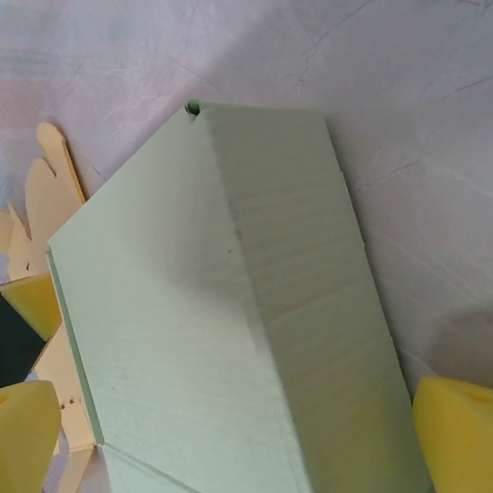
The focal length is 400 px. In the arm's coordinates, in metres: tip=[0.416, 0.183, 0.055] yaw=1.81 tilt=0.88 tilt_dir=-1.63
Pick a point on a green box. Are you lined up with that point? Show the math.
Green box: pixel (214, 309)
Where the gripper would land if lowered vertically: (235, 399)
Error right in the image ≈ -0.006 m
Error up in the image ≈ 0.020 m
Image right, in the arm's axes = (cos(yaw), sin(yaw)) = (cos(1.81), sin(1.81)) = (-0.237, 0.972)
Image up, in the arm's axes = (-sin(yaw), cos(yaw)) = (-0.972, -0.237)
Move = error right × image right + error up × image up = -0.006 × (-0.237, 0.972) + 0.020 × (-0.972, -0.237) = (-0.018, -0.011) m
New position = tip + move = (0.416, 0.183) + (-0.018, -0.011) = (0.398, 0.172) m
Distance to move = √((-0.018)² + (-0.011)²) = 0.021 m
Lined up (within 0.02 m)? 0.021 ≥ 0.02, so no
